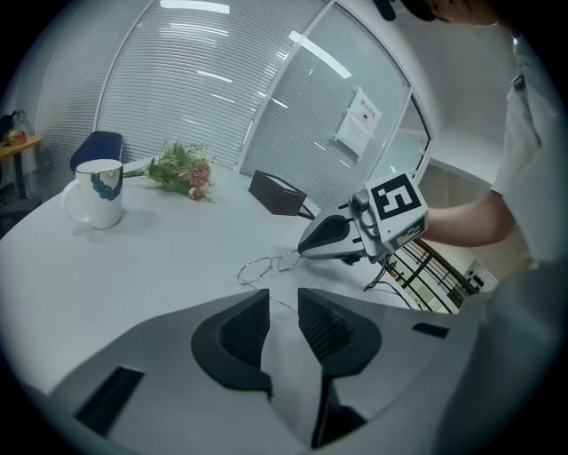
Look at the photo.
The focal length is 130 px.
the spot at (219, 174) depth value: 23 inches
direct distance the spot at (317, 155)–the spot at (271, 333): 39 inches
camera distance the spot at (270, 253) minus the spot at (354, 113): -19 inches
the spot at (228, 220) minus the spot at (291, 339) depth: 6 inches
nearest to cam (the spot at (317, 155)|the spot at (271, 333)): The spot at (271, 333)
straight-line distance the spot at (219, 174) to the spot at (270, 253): 20 inches
